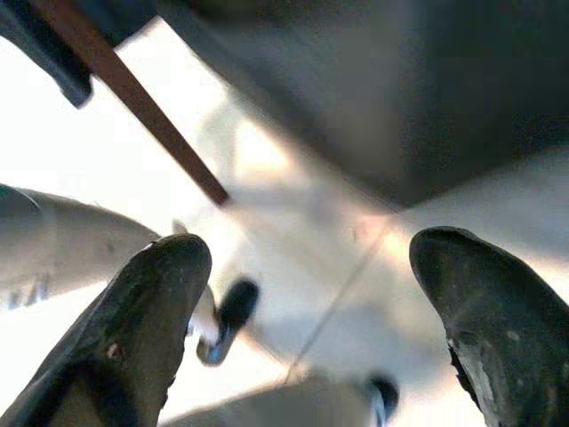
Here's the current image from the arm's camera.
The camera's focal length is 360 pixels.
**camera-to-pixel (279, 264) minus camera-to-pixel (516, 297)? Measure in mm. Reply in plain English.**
Depth difference is 655 millimetres.

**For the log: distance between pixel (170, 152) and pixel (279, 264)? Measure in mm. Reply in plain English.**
My estimate is 298 millimetres.

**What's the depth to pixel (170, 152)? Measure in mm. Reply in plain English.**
Maybe 631 millimetres.

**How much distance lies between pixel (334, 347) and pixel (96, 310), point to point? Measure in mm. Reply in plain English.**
Somewhere around 611 millimetres.

